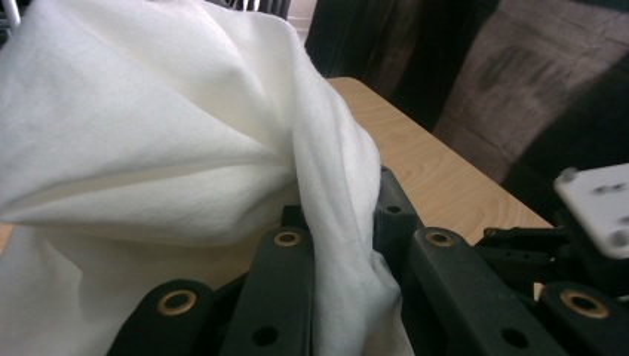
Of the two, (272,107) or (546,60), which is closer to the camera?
(272,107)

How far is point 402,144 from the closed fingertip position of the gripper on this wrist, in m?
0.41

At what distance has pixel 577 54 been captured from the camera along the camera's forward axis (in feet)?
3.21

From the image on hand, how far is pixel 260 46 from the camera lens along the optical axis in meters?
0.09

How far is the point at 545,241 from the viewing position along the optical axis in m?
0.21

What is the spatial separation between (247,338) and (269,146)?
0.170 ft

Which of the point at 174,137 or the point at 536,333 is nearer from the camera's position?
the point at 536,333

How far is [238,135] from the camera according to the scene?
8.5cm

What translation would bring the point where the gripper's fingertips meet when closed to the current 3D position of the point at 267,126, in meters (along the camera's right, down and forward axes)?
(-0.022, -0.021, -0.026)

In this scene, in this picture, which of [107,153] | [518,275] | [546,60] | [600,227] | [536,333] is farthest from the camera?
[546,60]

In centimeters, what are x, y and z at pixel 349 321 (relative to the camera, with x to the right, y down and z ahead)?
(0.7, 3.1, 6.9)

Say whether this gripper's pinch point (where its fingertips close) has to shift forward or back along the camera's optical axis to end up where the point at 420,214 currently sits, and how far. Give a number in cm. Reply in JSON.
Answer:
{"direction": "forward", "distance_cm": 27.3}

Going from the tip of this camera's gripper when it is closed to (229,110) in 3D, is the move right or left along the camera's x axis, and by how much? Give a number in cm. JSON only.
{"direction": "left", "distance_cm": 3.3}

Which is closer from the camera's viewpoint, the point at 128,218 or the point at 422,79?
the point at 128,218

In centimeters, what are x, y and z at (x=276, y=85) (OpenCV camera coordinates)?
(-1.0, -2.6, 8.8)

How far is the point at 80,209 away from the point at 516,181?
1365 mm

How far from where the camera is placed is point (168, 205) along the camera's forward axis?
0.260 feet

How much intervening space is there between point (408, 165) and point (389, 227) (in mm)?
402

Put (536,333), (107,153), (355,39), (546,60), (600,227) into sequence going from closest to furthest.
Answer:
(536,333) < (107,153) < (600,227) < (546,60) < (355,39)

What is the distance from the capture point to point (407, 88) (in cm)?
144.1

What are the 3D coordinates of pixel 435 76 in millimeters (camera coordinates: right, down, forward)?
(498, -421, 1325)

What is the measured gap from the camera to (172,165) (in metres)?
0.08

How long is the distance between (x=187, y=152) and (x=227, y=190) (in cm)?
1.4

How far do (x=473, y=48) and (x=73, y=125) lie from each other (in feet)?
4.49

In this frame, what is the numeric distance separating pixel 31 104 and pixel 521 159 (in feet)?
4.43

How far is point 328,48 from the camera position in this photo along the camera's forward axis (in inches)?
57.13

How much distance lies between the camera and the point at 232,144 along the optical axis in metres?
0.08
